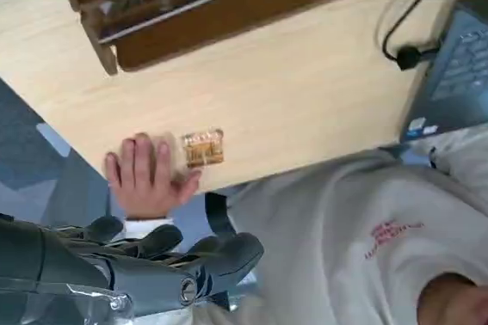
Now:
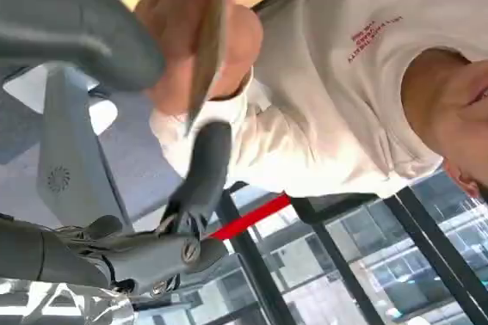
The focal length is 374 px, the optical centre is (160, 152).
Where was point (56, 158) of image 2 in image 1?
[63, 211]
